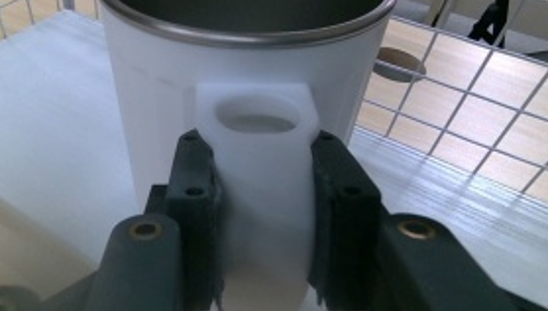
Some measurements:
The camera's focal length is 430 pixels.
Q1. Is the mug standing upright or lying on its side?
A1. The mug is standing upright.

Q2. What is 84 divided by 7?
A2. It's 12

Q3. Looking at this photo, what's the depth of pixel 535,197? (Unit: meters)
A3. 0.246

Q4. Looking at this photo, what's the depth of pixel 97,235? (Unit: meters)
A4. 0.181

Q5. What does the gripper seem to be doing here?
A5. Gripping a mug by its handle

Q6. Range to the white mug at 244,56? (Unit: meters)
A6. 0.088

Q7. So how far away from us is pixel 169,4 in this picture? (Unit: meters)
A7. 0.169

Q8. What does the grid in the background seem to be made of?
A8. It seems to be made of thin metal wire.

